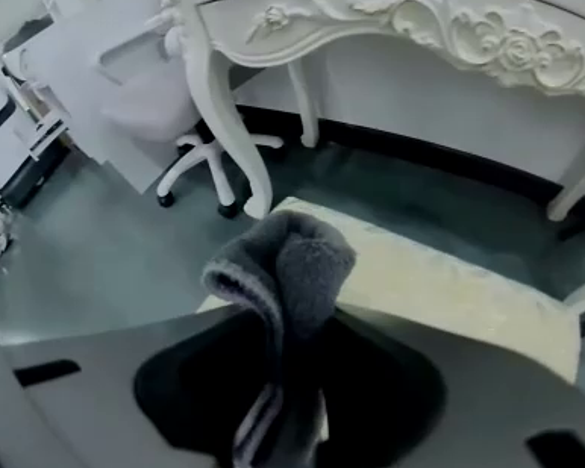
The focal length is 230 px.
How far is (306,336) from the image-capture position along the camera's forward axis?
0.09 meters

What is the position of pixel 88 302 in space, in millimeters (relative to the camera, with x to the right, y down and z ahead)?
(-831, 317, 767)

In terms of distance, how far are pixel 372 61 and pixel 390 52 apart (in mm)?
62

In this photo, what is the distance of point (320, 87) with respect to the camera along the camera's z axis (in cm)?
68.7

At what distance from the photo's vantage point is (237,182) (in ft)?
2.80

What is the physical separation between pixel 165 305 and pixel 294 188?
60.3 centimetres

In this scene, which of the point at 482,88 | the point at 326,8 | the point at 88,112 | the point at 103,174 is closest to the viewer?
the point at 326,8

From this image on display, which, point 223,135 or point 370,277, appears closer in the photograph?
point 370,277

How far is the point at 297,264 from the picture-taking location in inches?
3.48

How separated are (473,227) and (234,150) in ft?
2.42

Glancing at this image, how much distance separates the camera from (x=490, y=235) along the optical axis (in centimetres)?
58.6

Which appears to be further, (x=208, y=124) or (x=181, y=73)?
(x=181, y=73)

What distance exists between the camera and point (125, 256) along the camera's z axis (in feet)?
2.69

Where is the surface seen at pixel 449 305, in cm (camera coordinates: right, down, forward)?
(12.3, 6.1, 16.2)

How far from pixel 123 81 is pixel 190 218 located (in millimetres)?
590

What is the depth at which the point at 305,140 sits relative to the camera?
2.821 feet

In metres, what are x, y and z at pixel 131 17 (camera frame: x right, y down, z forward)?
(-0.604, -0.757, 0.494)

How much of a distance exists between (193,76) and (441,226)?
0.77 m

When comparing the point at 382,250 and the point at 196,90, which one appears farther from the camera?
the point at 196,90

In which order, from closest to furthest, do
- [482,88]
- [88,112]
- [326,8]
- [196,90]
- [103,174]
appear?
[326,8] → [196,90] → [482,88] → [88,112] → [103,174]

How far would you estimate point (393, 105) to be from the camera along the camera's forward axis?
618mm

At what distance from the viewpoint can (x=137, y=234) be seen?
2.809ft

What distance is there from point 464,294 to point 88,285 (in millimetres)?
1204
